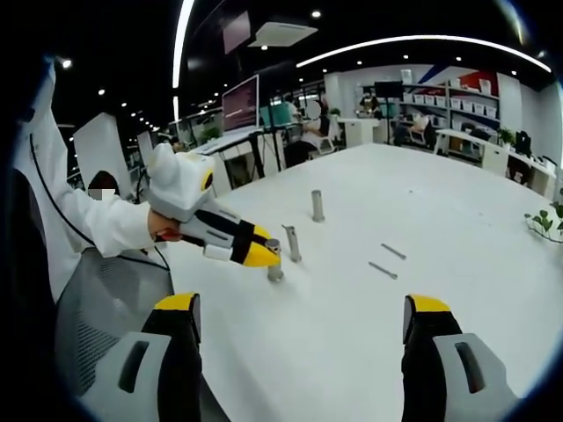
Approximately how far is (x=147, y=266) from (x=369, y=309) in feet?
1.232

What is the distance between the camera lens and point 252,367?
0.152 m

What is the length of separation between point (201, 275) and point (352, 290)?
25.0 cm

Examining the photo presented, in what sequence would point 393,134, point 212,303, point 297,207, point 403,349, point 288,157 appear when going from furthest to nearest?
point 393,134 > point 288,157 > point 297,207 > point 212,303 > point 403,349

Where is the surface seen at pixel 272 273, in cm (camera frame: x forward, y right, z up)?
(25.9, -3.0, -8.4)

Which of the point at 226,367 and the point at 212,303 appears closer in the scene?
the point at 226,367

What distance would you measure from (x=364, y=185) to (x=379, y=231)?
0.728 ft

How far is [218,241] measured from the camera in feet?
0.642

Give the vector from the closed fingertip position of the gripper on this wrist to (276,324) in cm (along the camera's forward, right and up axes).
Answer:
(7.7, -2.4, -7.4)

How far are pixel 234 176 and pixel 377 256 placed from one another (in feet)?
8.134

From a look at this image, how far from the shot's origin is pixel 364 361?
5.55 inches

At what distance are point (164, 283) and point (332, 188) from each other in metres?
0.478

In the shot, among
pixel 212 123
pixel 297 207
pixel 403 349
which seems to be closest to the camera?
pixel 403 349

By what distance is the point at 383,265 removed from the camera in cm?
25.6

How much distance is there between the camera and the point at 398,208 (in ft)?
1.249

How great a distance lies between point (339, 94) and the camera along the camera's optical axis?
193.77 inches

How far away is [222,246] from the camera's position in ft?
0.640

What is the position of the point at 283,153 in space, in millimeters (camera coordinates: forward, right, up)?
(2437, -129, 843)

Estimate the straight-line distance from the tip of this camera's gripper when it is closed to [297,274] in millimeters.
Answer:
149

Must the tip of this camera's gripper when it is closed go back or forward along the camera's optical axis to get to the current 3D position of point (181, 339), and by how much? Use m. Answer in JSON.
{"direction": "back", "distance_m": 0.051}

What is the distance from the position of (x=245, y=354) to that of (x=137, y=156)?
483.6cm

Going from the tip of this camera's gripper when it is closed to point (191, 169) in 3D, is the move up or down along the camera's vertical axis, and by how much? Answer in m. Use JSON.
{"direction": "up", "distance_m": 0.110}

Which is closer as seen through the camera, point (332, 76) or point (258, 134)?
point (258, 134)

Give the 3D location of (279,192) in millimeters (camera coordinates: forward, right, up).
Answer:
(553, -41, 70)

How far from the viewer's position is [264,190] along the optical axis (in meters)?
0.587

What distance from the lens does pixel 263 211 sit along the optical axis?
46.4 centimetres

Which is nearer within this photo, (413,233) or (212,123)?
(413,233)
